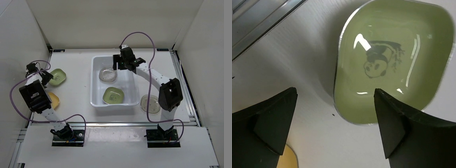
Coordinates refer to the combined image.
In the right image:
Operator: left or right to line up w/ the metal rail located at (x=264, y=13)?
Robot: left
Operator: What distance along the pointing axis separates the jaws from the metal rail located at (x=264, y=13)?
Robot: 2.6 in
